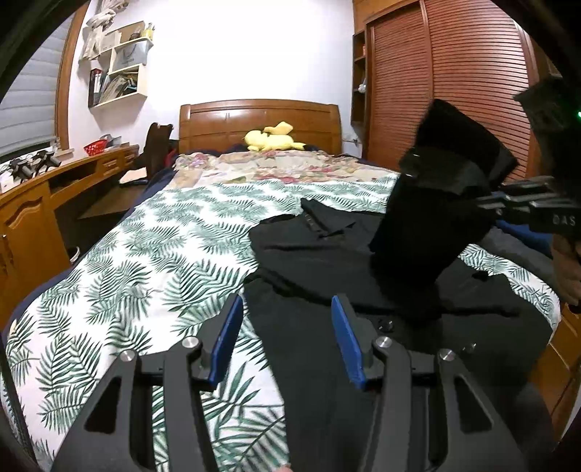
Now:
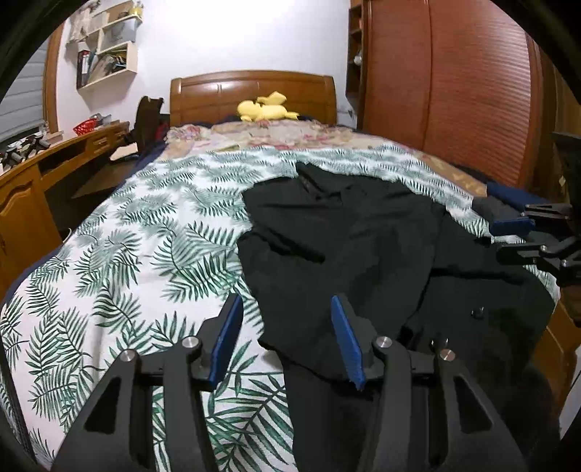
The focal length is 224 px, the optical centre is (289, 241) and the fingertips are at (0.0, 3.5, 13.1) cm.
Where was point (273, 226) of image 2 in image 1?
[276, 268]
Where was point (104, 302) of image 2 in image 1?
[117, 333]
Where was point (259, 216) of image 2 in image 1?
[263, 258]
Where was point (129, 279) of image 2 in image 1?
[140, 312]
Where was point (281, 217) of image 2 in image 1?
[284, 259]
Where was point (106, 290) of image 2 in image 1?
[119, 321]
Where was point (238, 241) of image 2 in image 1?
[243, 282]
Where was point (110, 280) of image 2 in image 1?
[122, 313]
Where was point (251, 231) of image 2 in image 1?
[256, 273]
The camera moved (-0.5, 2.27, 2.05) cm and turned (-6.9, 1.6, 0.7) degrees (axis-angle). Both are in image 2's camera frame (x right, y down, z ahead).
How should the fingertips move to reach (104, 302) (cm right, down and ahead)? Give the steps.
In image 1: (117, 333)
Lens distortion: too large to triangulate
Depth by eye ~ 19.1 cm
Right of the camera ~ -22.0 cm
Down from the camera ~ 7.2 cm
From the fingertips = (right, down, depth) - fingertips = (-22.0, 7.2, 19.1) - (0.0, 3.5, 13.1) = (-22.0, 3.7, 6.0) cm
Between the fingers? no
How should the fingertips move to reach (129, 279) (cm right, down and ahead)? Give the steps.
In image 1: (140, 312)
Lens distortion: too large to triangulate
Depth by eye ~ 24.7 cm
Right of the camera ~ -22.0 cm
Down from the camera ~ 5.2 cm
From the fingertips = (right, down, depth) - fingertips = (-22.0, 5.2, 24.7) - (0.0, 3.5, 13.1) = (-22.0, 1.7, 11.6) cm
Between the fingers? no
